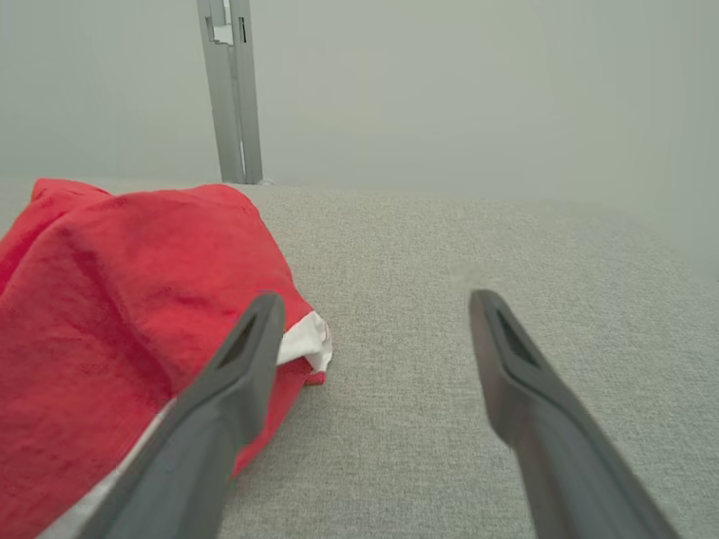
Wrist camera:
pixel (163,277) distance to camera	169 millimetres.
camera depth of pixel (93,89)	755 millimetres.
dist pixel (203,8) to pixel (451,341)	662 millimetres.
